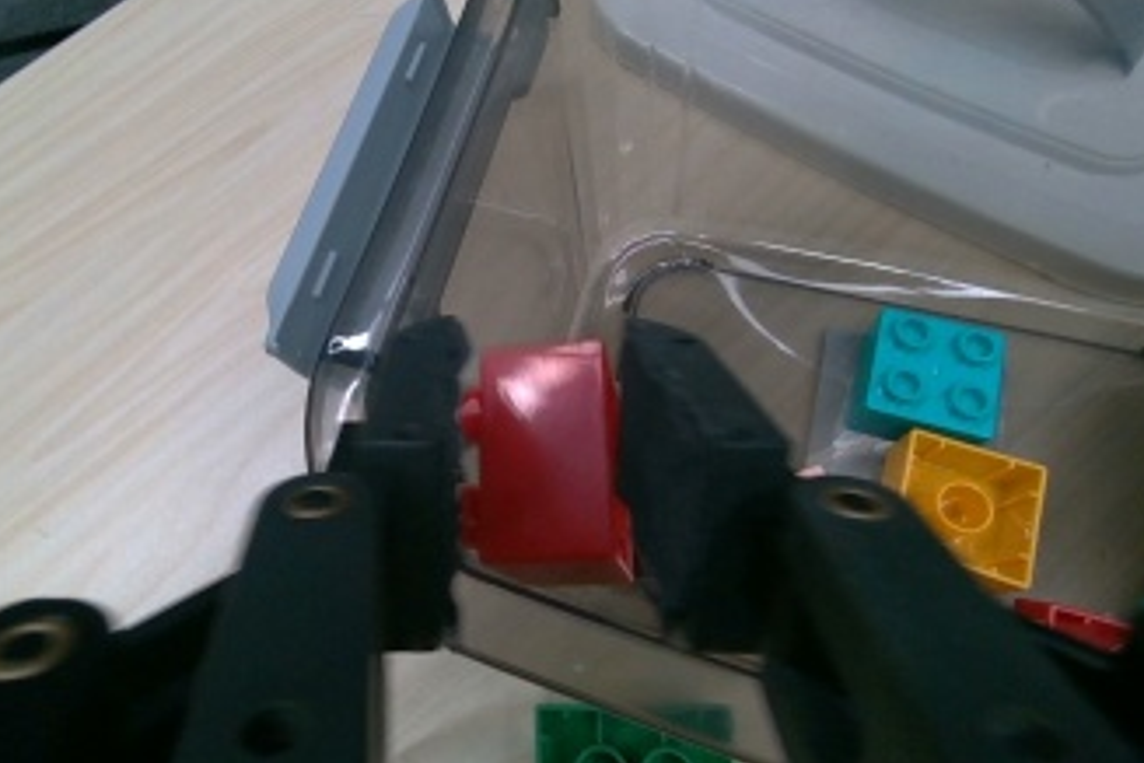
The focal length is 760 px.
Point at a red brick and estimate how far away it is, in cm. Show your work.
Pixel: (540, 460)
Edges: (482, 465), (618, 461)
Size in pixels = sqrt((618 - 482)^2 + (465 - 461)^2) = 136 px
Real size: about 1.8 cm
Distance from the camera = focal length * real size / size in pixels = 760 * 1.8 / 136 = 10.1 cm
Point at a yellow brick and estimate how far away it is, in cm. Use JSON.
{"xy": [967, 505], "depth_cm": 19.4}
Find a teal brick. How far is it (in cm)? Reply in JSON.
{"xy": [935, 369], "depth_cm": 20.7}
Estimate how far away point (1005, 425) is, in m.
0.22
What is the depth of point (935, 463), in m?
0.20
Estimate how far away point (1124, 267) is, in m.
0.23
